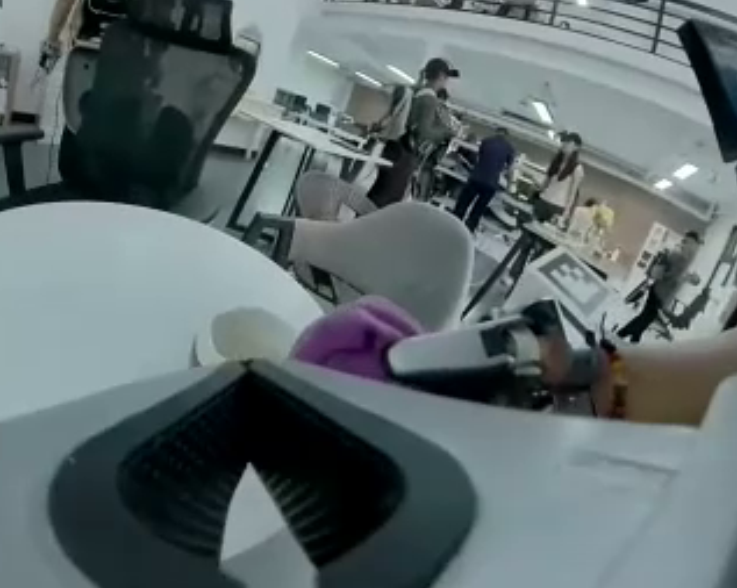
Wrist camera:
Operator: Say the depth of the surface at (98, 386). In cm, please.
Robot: 25.2 centimetres
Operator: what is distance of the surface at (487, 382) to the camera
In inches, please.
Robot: 9.6 inches
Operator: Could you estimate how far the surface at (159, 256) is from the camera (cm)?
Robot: 42.1 centimetres
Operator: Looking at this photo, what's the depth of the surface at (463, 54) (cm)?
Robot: 445.4 centimetres
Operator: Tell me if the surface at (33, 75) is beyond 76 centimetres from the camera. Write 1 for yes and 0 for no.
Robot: 1
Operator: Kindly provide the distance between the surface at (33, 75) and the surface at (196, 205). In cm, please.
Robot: 279.8 centimetres
